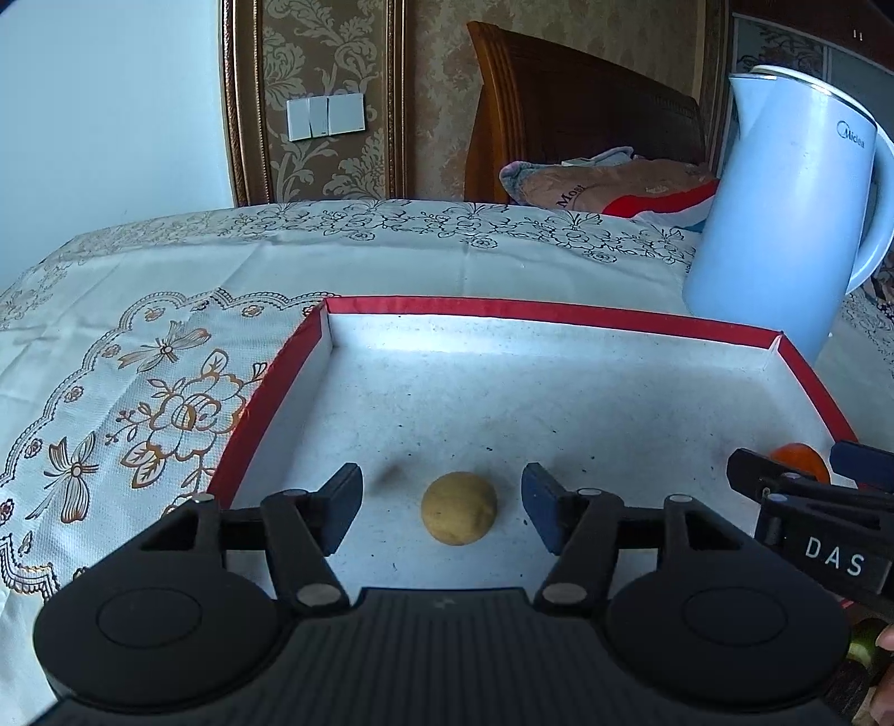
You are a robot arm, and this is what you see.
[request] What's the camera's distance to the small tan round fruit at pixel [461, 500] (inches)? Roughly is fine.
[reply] I'd estimate 6 in.
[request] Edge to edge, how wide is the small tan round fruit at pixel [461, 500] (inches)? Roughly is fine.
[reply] Somewhere near 1 in.
